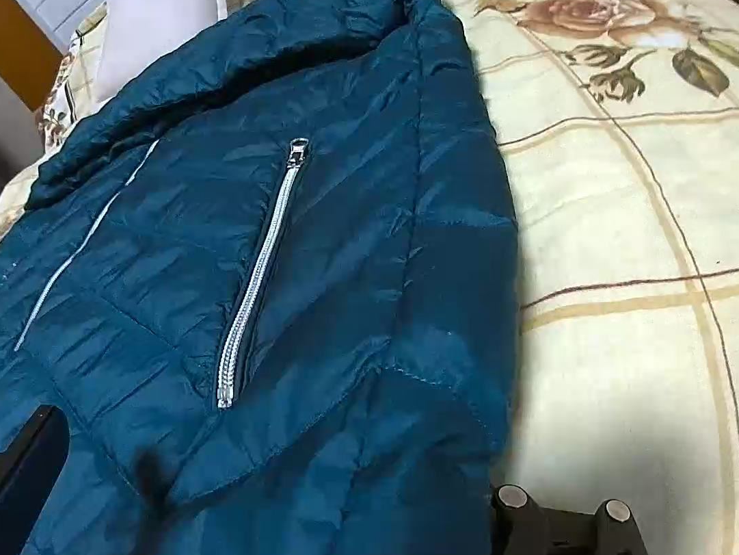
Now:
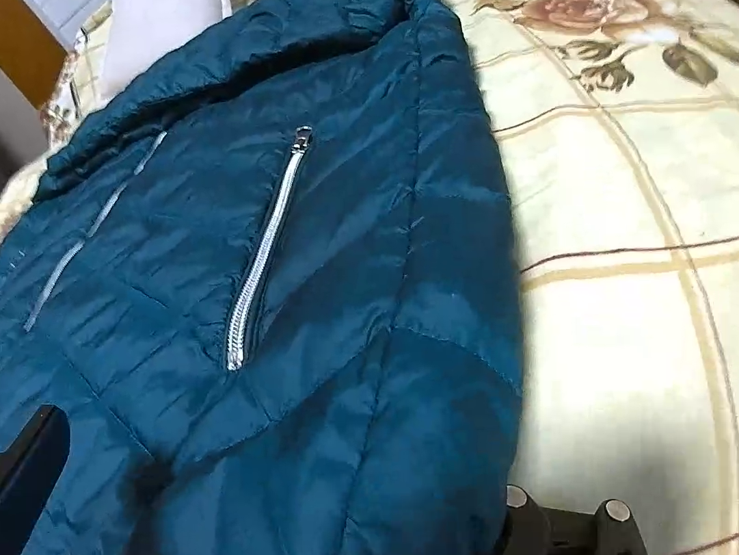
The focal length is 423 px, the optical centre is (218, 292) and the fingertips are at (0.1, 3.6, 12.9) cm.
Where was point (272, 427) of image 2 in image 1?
[256, 473]
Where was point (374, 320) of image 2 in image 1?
[364, 360]
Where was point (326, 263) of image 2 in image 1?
[320, 294]
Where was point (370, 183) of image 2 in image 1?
[369, 205]
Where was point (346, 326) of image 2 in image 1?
[335, 366]
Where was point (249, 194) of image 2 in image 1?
[243, 212]
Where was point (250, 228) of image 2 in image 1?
[243, 251]
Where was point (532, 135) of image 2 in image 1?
[540, 149]
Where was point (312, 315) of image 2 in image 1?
[301, 353]
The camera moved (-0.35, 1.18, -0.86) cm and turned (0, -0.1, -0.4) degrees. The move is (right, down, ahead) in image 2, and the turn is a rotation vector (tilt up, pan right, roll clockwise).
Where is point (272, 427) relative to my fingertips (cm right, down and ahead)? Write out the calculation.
Match in image 1: (256, 473)
Lens distortion: too large to triangulate
Depth by eye: about 11.0 cm
Right of the camera: about 1.5 cm
Down from the camera: about 3.7 cm
From the fingertips = (right, down, depth) - fingertips = (1.5, 3.7, 11.0) - (0.1, 3.6, 12.9) = (1.4, 0.1, -1.9) cm
Would closing now pinch that exact spot? yes
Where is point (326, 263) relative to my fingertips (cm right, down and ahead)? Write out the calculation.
Match in image 1: (320, 294)
Lens distortion: small
With the camera's turn undone = (320, 294) rotated by (0, 0.1, 0.4) degrees = (321, 295)
Disparity in y = 295 - 263 = 32 px
Pixels from centre = 295 - 292 = 3 px
Depth = (focal length * move down - pixels from centre * move ahead) / disparity = (423 * 1.18 - 3 * (-0.86)) / 32 = (499.14 - (-2.58)) / 32 = 501.72 / 32 = 15.7 cm
Right of the camera = (x - centre x) * depth / focal length = (326 - 218) * 15.7 / 423 = 4.0 cm
Down from the camera = (y - centre y) * depth / focal length = (263 - 292) * 15.7 / 423 = -1.1 cm
From the fingertips = (right, down, depth) - fingertips = (4.0, -1.1, 15.7) - (0.1, 3.6, 12.9) = (3.9, -4.7, 2.8) cm
Would closing now pinch that exact spot? no
